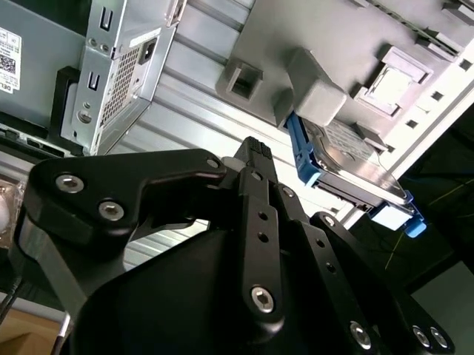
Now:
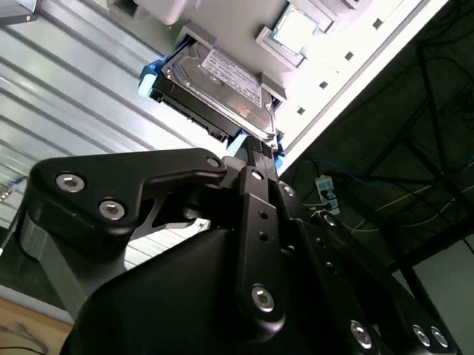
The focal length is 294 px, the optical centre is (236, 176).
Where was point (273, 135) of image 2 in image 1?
[407, 199]
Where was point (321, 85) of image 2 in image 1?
[409, 124]
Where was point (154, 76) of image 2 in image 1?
[319, 173]
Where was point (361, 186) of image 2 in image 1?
[409, 183]
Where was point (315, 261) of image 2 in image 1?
on the gripper
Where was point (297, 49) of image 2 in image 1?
[392, 101]
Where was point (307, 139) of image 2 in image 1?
[397, 173]
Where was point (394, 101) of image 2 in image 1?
hidden
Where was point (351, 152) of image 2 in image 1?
hidden
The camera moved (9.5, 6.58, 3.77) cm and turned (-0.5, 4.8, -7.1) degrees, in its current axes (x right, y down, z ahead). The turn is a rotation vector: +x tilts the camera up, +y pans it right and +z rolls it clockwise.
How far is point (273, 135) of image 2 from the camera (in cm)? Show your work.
In image 1: (407, 199)
Lens distortion: small
With the camera's turn undone = (407, 199) rotated by (0.5, -4.8, 7.1) degrees = (372, 214)
Shift in x = 372 − 273 = 99 px
Pixels from centre = 372 − 236 = 136 px
Depth = (focal length × move right − pixels from centre × move ahead) / shift = (294 × 9.5 − 136 × 3.77) / 99 = (2793 − 512.72) / 99 = 2280.28 / 99 = 23.0 cm
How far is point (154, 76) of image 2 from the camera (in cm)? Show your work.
In image 1: (319, 173)
Lens distortion: small
With the camera's turn undone = (319, 173) rotated by (0.5, -4.8, 7.1) degrees = (293, 179)
Shift in x = 293 − 154 = 139 px
Pixels from centre = 293 − 236 = 57 px
Depth = (focal length × move right − pixels from centre × move ahead) / shift = (294 × 9.5 − 57 × 3.77) / 139 = (2793 − 214.89) / 139 = 2578.11 / 139 = 18.5 cm
